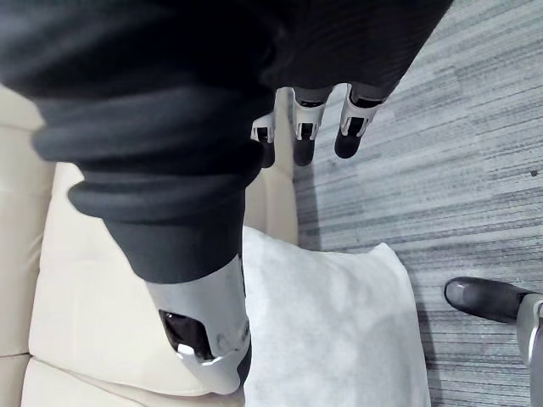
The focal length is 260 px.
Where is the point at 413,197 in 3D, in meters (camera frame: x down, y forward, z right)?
(-0.037, 0.597, 0.346)

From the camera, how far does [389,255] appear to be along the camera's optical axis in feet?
1.880

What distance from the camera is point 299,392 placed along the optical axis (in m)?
0.294

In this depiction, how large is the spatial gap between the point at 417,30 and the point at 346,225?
0.628m

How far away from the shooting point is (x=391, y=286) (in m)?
0.513

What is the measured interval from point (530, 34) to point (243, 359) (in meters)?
0.869

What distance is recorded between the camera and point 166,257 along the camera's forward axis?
0.061 meters

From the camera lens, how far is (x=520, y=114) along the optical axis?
0.522 metres

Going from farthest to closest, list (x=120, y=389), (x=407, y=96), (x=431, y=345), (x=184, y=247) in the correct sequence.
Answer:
1. (x=407, y=96)
2. (x=431, y=345)
3. (x=120, y=389)
4. (x=184, y=247)

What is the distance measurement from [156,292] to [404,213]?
2.095 feet

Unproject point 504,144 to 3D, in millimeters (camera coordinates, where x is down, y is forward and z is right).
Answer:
(-144, 527, 497)

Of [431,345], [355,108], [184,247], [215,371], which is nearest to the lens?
[184,247]

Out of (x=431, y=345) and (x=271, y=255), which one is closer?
(x=271, y=255)

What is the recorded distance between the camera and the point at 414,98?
2.119 feet

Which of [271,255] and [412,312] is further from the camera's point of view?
[412,312]

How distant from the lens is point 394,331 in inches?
18.04

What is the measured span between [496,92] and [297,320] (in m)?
0.656

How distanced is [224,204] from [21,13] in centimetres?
4.5

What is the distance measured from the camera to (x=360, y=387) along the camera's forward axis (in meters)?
0.332

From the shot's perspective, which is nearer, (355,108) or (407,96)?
(355,108)

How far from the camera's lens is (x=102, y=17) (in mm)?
36

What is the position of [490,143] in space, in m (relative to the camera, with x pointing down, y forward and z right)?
(-0.149, 0.539, 0.479)

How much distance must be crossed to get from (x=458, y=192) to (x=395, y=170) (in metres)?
0.137
